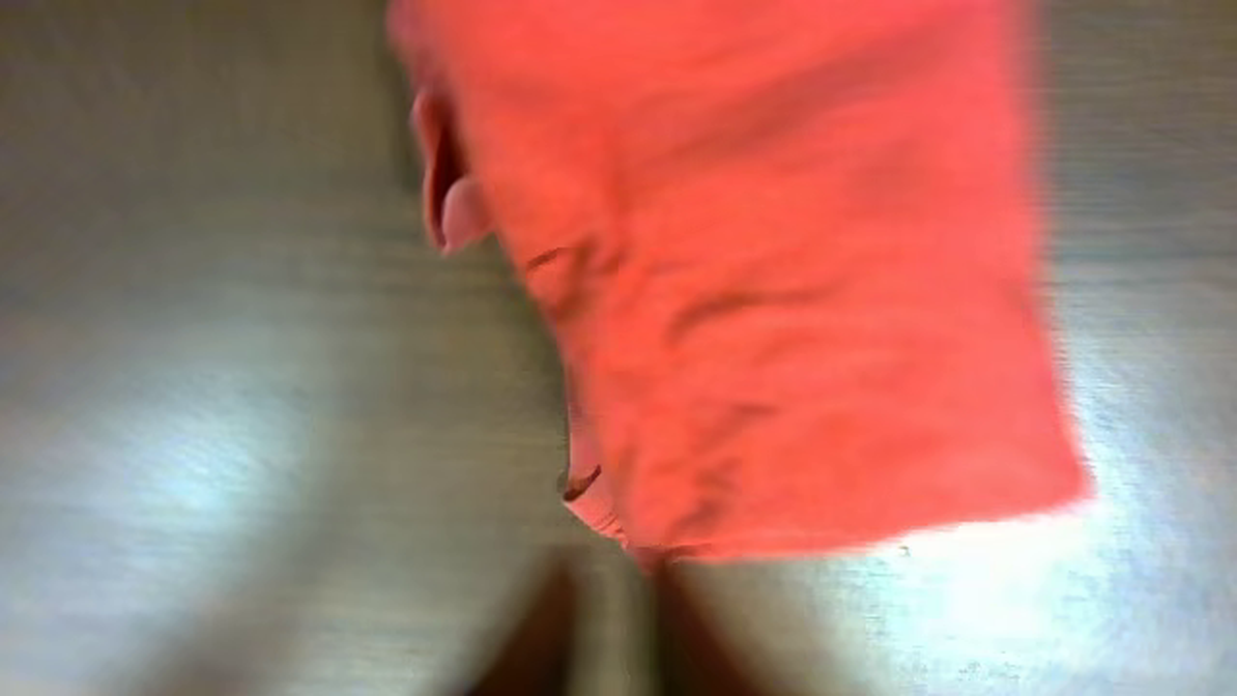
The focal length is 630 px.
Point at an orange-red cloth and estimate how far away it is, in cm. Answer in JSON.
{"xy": [737, 163], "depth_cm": 20.0}
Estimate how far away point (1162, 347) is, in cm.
22.0
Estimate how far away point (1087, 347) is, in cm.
22.2
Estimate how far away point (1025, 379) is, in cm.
22.6
